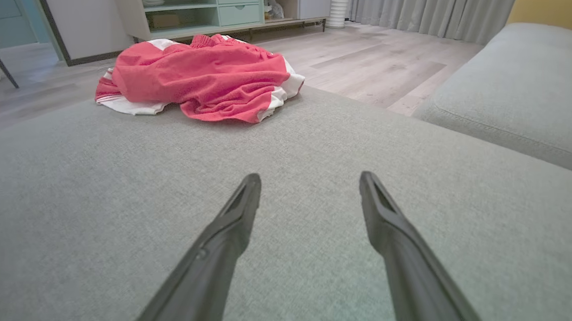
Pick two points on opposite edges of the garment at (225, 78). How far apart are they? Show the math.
Real span ≈ 25.3 cm
Endpoints: (113, 68), (301, 86)
Span in pixels = √((301 - 113)² + (86 - 68)²) = 189 px
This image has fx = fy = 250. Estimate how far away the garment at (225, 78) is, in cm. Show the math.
Depth = focal length · real span / span in pixels = 250 · 25.3 / 189 = 33.5 cm
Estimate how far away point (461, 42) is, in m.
2.83
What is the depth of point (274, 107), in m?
0.32
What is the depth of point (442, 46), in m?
2.55
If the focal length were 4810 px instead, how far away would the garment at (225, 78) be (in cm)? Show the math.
Depth = focal length · real span / span in pixels = 4810 · 25.3 / 189 = 643.9 cm
